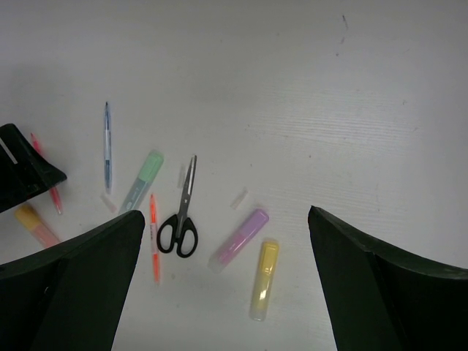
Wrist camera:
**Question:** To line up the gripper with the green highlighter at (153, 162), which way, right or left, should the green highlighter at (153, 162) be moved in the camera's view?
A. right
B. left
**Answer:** A.

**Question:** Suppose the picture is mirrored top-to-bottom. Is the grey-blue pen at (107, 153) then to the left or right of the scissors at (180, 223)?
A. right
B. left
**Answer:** B.

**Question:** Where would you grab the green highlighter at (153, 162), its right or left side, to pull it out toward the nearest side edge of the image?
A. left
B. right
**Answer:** A.

